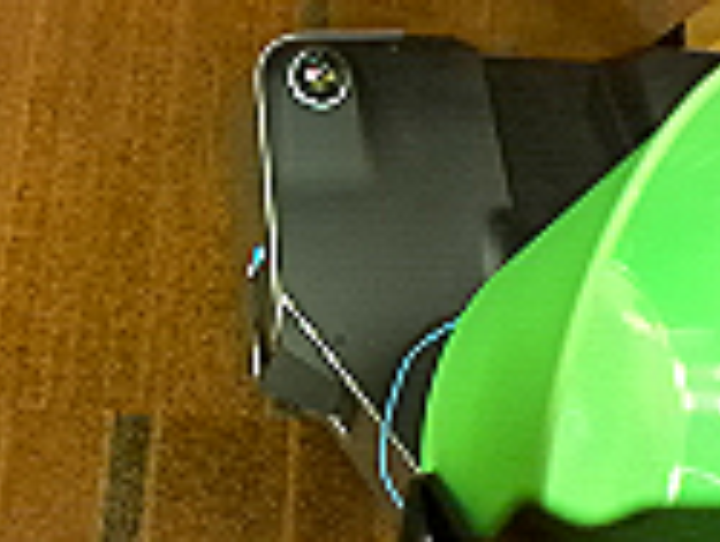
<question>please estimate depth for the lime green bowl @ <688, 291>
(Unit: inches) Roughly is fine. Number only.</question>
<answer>7</answer>
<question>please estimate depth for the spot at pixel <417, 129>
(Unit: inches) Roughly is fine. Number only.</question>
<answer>19</answer>
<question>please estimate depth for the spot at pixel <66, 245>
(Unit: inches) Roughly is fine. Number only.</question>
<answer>27</answer>
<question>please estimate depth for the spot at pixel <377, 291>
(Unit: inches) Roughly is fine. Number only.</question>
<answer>17</answer>
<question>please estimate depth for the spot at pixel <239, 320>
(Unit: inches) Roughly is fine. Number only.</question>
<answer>28</answer>
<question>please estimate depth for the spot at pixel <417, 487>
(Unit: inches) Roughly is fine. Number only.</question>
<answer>5</answer>
